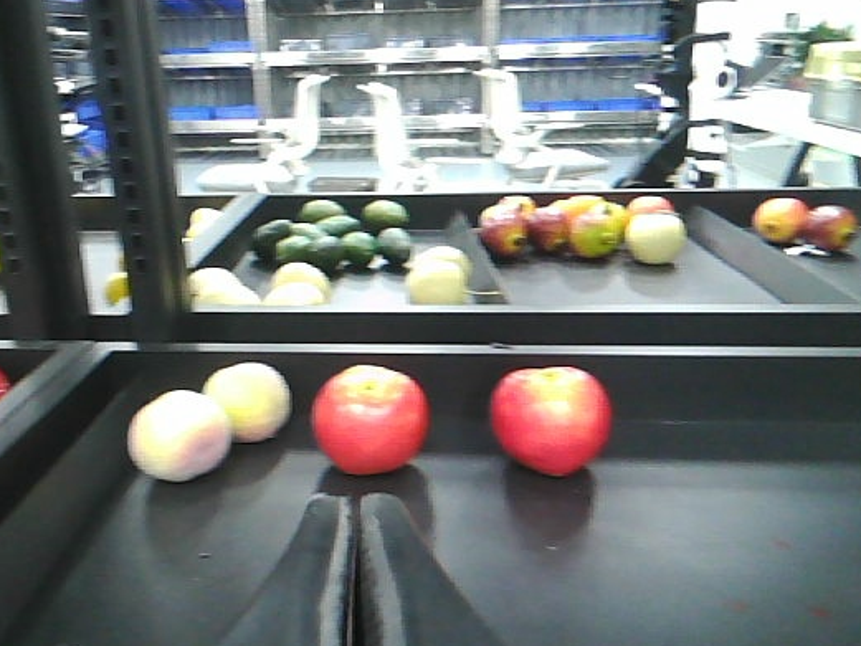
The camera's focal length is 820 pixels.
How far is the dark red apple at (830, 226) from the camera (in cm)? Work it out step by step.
Physical span ≈ 7.3 cm
Edge pixels: (823, 249), (838, 205)
Span in the image = sqrt((838 - 823)^2 + (249 - 205)^2) = 46 px
Depth = focal length * physical span / span in the image = 820 * 7.3 / 46 = 130.1 cm
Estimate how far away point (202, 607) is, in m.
0.557
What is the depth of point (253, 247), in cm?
136.7
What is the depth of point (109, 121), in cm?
77.1
